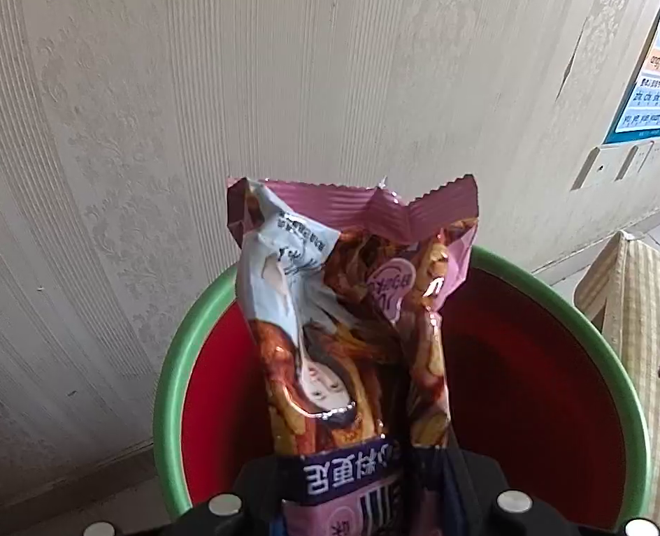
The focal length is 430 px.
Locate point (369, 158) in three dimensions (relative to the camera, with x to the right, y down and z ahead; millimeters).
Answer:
(35, -101, 387)

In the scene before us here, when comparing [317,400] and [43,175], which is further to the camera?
[43,175]

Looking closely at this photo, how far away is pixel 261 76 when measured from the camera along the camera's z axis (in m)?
0.281

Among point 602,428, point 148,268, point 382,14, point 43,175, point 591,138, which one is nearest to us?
point 602,428

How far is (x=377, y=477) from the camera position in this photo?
83 mm

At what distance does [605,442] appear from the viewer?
0.183 metres

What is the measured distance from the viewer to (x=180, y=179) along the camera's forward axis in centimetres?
30.7

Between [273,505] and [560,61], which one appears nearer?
[273,505]

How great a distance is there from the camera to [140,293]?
361mm

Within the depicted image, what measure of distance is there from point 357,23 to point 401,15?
3.9 cm

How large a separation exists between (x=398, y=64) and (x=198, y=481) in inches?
12.86

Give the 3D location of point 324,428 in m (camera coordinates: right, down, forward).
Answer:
(-0.001, 0.030, 0.077)

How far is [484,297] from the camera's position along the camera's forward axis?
10.35 inches

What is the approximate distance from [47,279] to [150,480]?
1.445 ft

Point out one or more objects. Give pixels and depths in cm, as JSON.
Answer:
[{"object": "pink snack wrapper", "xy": [349, 351], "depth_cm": 9.2}, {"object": "bin", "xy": [621, 379], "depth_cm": 18.8}]

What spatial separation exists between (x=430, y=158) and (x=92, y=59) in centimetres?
32.9

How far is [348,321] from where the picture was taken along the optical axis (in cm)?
9.7

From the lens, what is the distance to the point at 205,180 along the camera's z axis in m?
0.321
